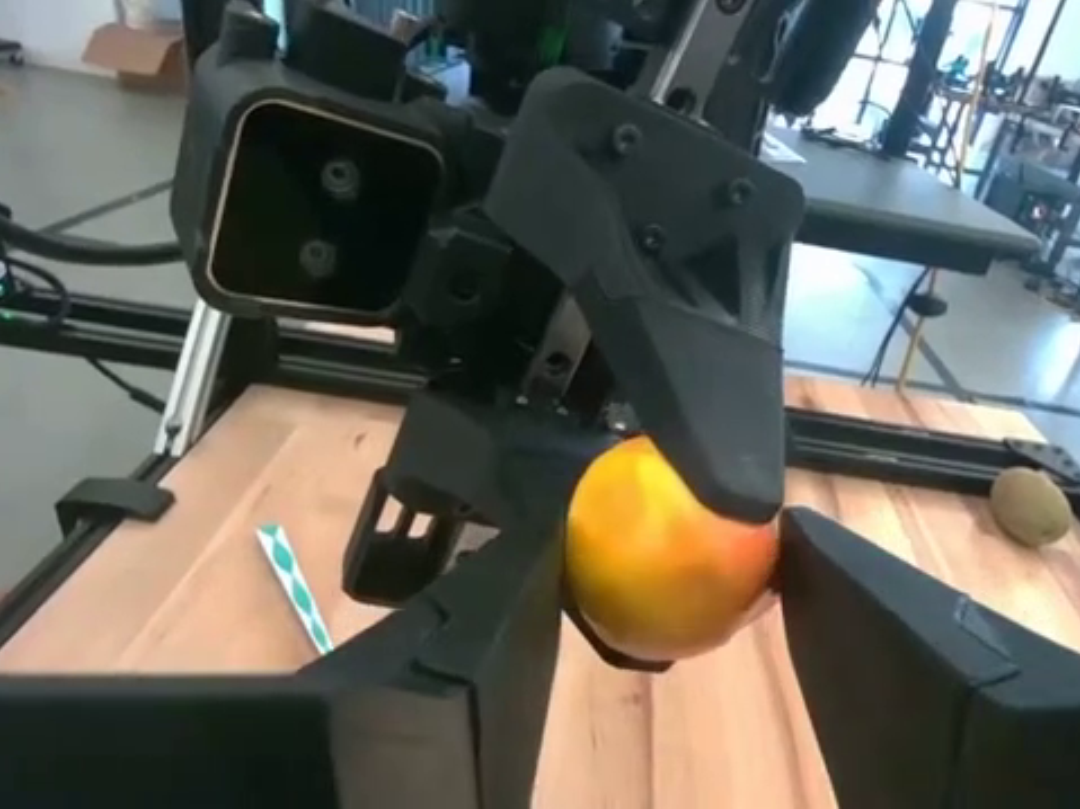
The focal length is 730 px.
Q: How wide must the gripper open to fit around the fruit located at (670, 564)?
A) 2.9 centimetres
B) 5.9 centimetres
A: A
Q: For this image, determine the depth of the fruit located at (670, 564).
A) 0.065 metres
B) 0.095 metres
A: B
